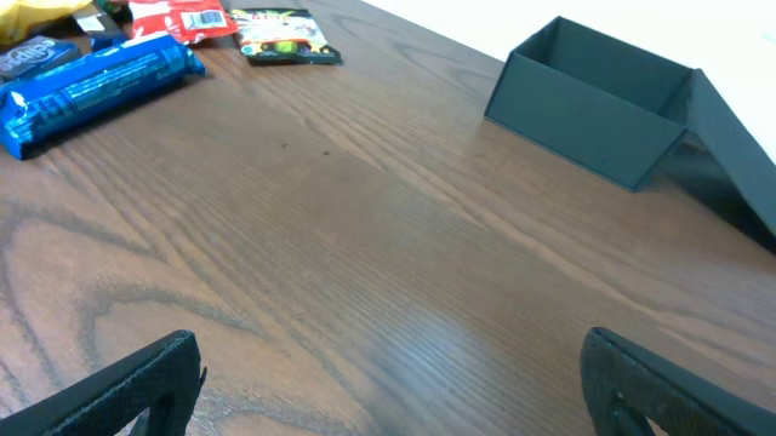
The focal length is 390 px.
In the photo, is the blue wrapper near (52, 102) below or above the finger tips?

above

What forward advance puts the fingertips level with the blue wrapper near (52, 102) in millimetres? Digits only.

230

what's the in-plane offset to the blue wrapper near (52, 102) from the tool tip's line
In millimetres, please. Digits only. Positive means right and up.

-252, +27

